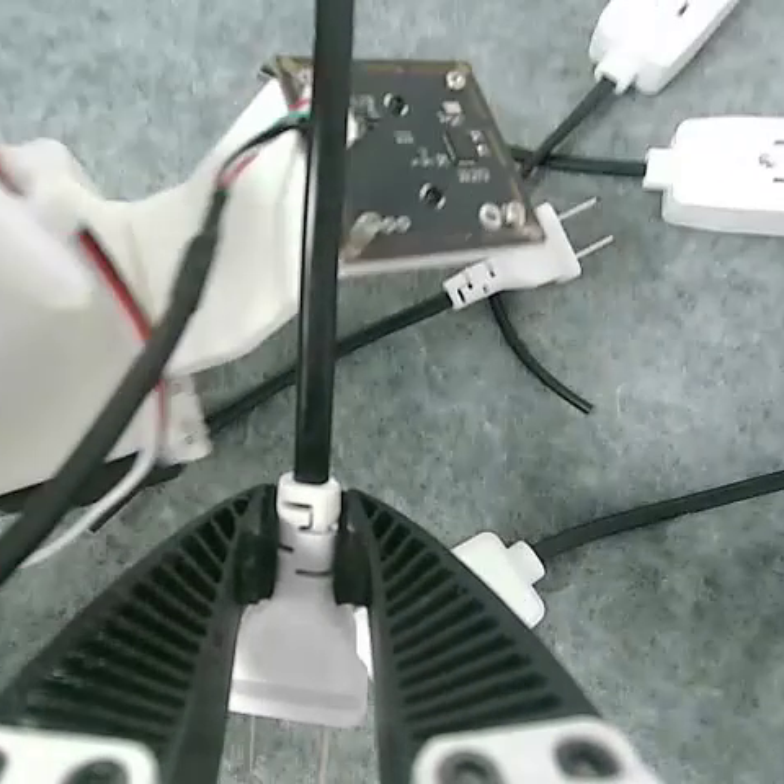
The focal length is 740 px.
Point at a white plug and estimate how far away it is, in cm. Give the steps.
Location: (739, 175)
Edge pixels: (750, 232), (753, 118)
Size in pixels = √((753 − 750)² + (232 − 118)²) = 114 px
Physical size ≈ 3.4 cm
Distance = focal length × physical size / size in pixels = 740 × 3.4 / 114 = 22.1 cm
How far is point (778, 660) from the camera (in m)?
0.207
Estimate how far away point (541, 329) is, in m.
0.232
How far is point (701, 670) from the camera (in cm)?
20.8
